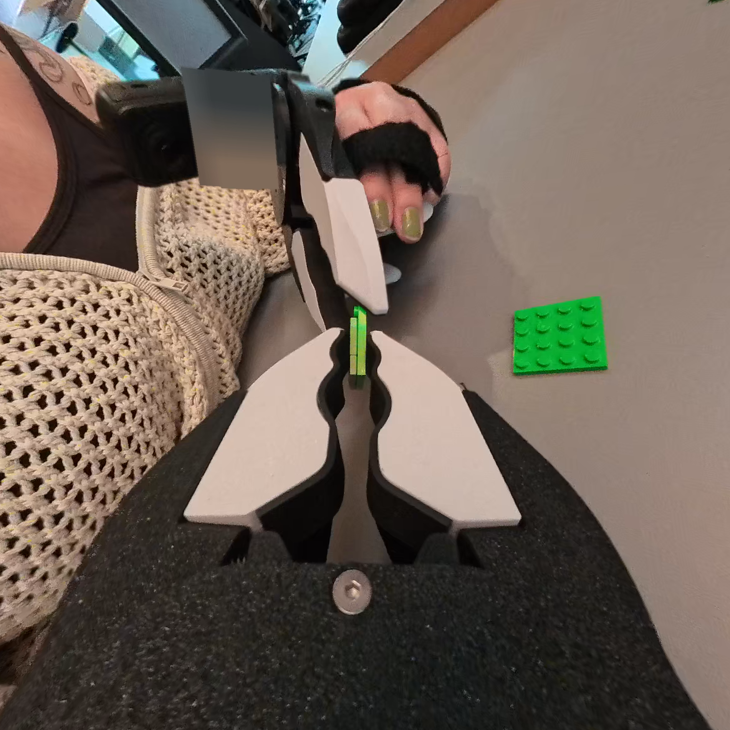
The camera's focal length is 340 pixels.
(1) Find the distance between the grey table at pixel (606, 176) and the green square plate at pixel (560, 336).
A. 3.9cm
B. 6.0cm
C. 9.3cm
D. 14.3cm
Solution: C. 9.3cm
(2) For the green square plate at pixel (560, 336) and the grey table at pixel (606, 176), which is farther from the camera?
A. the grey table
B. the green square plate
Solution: A. the grey table
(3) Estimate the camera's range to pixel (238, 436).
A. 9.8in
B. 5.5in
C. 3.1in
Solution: C. 3.1in
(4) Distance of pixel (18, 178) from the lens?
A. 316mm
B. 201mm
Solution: B. 201mm
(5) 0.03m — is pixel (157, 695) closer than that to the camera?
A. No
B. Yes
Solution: A. No
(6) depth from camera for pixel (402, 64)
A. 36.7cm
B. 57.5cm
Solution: A. 36.7cm
